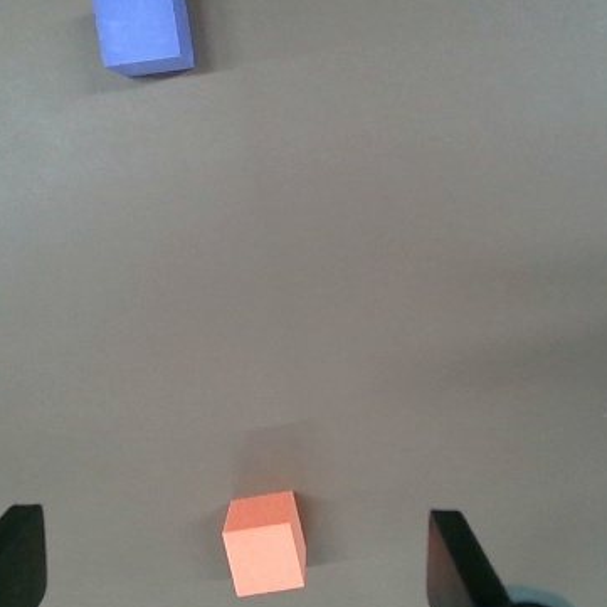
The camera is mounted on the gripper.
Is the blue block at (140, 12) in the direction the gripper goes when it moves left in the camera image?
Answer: yes
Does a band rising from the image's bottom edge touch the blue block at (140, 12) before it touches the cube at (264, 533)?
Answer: no
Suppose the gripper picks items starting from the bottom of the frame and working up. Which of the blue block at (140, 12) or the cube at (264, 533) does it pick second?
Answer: the blue block
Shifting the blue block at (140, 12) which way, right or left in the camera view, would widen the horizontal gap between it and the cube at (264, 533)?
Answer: left
